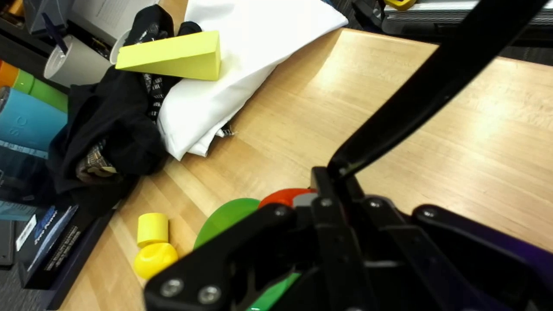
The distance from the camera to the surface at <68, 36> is 59.8 cm.
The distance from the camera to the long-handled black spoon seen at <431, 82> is 9.6 cm.
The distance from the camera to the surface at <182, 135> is 43.3 cm.
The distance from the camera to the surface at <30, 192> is 56.0 cm.
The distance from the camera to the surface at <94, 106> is 48.6 cm.
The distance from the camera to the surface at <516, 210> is 22.8 cm.
